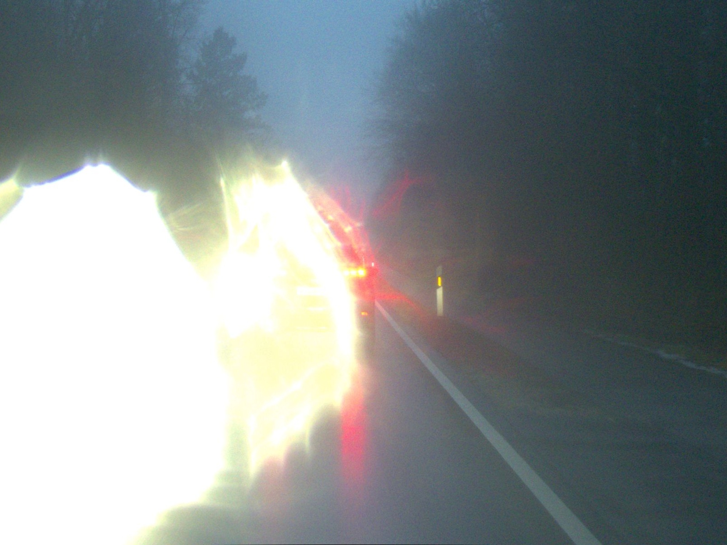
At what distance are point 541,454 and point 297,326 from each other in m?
11.0

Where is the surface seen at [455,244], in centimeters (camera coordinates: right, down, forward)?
(196, -60, 3298)

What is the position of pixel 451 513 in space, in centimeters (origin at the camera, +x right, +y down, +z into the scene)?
(49, 134, 873)

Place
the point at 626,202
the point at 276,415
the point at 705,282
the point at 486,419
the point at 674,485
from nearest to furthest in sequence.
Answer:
the point at 674,485 < the point at 486,419 < the point at 276,415 < the point at 705,282 < the point at 626,202

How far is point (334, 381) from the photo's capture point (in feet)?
70.6

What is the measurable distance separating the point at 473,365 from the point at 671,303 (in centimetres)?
2179

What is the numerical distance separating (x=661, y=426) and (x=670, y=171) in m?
30.1

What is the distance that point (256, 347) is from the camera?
70.5 feet

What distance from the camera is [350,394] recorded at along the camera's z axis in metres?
21.6

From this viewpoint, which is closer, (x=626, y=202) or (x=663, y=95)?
(x=663, y=95)

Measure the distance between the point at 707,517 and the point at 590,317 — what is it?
38890 millimetres

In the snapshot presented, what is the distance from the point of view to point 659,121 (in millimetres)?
43601

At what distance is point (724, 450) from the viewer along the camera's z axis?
1226 cm

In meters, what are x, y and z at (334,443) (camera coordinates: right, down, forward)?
(-0.39, 2.34, 21.43)

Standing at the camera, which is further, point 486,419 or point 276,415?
point 276,415

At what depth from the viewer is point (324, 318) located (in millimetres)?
21465

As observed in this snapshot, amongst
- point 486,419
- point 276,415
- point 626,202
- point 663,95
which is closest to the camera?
point 486,419

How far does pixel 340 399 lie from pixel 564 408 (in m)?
6.81

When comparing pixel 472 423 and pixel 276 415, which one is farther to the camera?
pixel 276 415

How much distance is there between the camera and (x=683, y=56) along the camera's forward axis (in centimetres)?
3862

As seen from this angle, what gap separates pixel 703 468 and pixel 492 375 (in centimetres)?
804

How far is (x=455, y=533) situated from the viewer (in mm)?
8161

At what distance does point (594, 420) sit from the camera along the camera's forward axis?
14201 mm
